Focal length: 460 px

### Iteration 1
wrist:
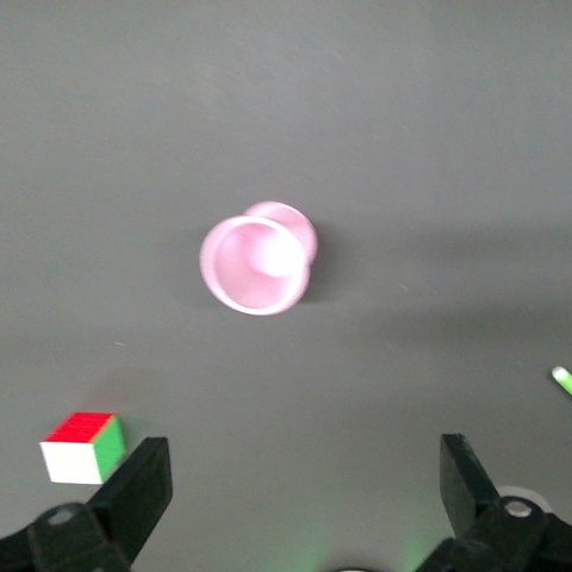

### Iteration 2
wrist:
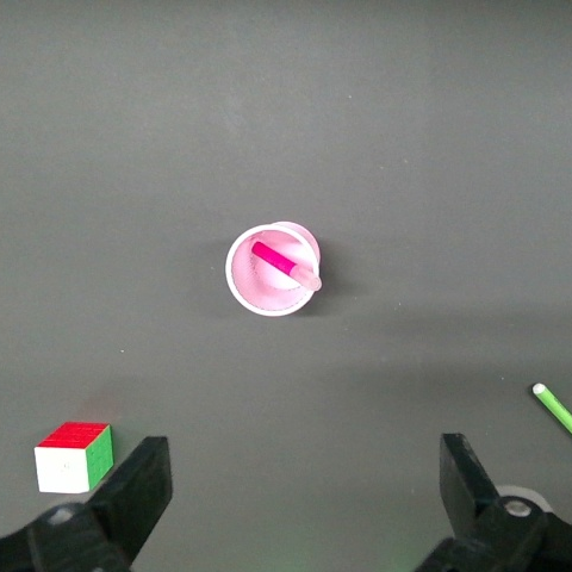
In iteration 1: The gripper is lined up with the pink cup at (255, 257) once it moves 8cm left and 7cm up.
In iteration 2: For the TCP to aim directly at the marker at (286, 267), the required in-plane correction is 4cm left and 6cm up.
